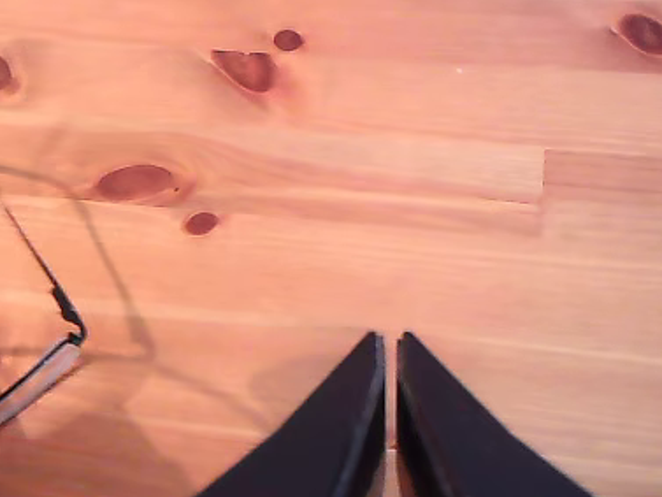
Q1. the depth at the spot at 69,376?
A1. about 33.7 centimeters

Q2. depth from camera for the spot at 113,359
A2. about 33.7 centimeters

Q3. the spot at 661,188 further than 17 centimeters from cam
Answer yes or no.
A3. yes

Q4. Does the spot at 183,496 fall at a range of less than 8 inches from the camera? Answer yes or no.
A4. no

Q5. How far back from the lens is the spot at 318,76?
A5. about 39.4 centimeters

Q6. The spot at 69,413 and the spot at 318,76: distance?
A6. about 19.1 centimeters

